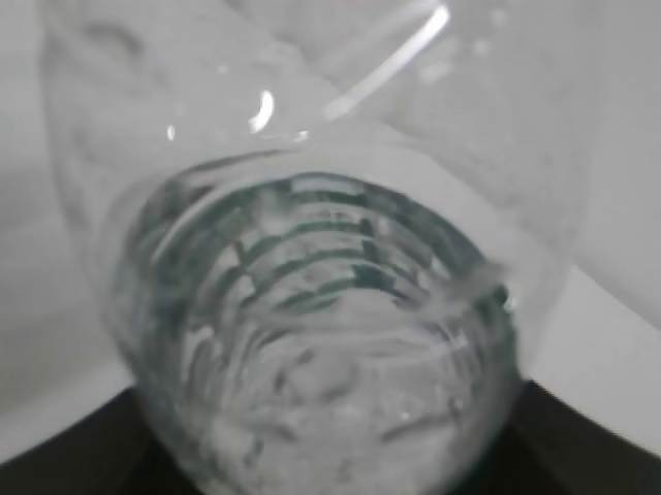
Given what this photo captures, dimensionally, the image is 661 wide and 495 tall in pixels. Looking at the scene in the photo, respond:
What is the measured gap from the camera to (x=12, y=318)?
0.775 ft

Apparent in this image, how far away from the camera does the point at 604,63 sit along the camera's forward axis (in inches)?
14.22

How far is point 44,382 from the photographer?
220 mm

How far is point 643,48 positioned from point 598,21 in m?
0.037

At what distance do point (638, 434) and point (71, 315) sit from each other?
32.9 centimetres

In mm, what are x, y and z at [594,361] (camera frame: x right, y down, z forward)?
(177, 90, 346)

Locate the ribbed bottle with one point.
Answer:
(321,341)

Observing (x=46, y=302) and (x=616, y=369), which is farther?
(x=616, y=369)

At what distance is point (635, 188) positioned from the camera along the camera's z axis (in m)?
0.377

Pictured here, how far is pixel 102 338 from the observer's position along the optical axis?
0.243m

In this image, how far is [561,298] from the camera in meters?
0.386

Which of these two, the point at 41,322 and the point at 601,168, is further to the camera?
the point at 601,168

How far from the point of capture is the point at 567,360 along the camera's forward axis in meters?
0.338

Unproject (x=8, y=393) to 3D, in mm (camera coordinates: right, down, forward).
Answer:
(-135, 69, 212)

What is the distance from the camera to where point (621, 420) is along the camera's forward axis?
0.314 metres

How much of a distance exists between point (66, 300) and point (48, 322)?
1.4 cm

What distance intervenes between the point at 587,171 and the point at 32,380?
387 millimetres
